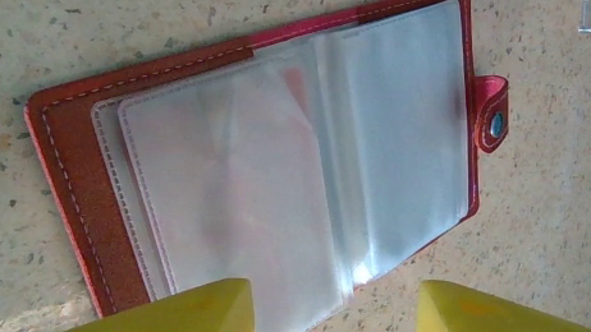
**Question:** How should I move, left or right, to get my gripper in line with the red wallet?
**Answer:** left

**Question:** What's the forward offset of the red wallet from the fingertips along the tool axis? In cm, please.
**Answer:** 6.3 cm

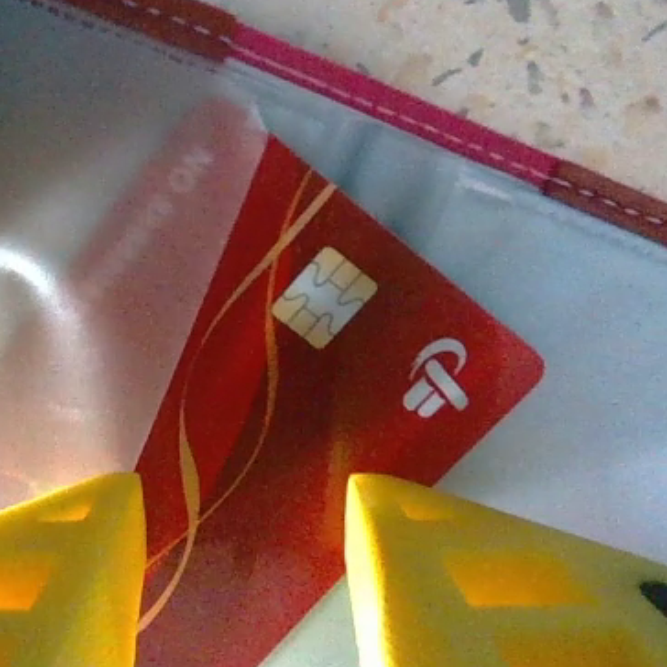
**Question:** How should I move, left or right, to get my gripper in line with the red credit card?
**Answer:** right

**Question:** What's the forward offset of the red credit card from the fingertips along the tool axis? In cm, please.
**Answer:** 0.7 cm

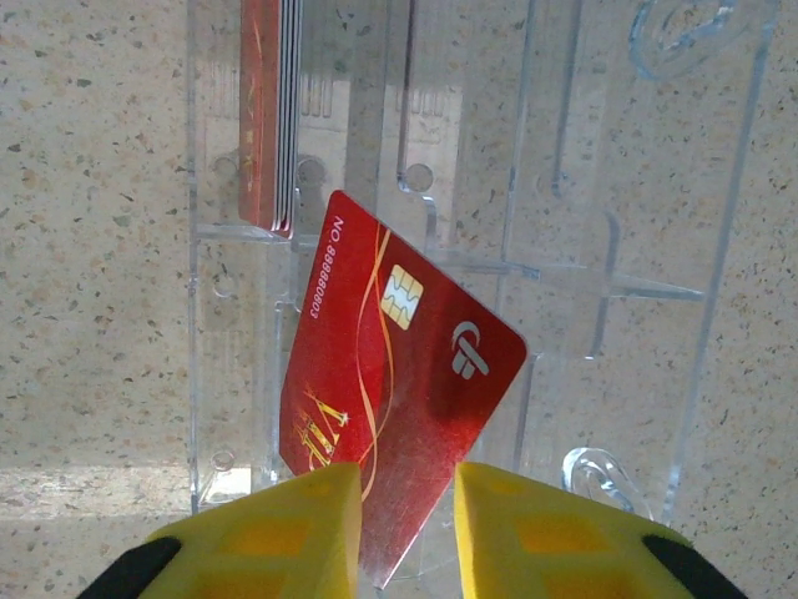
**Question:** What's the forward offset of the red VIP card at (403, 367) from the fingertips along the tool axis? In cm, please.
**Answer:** 1.8 cm

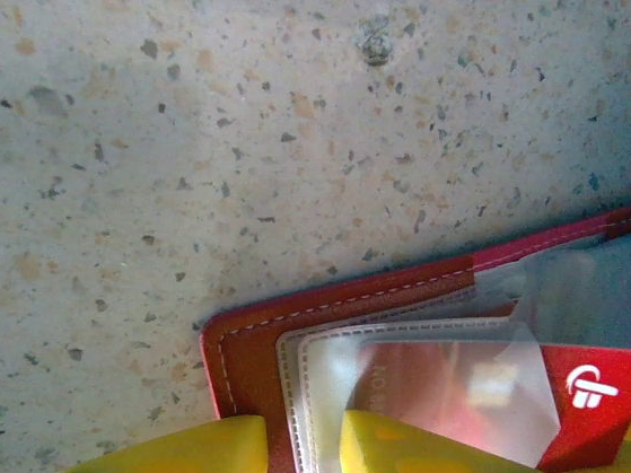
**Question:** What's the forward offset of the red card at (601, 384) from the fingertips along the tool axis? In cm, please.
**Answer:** 0.9 cm

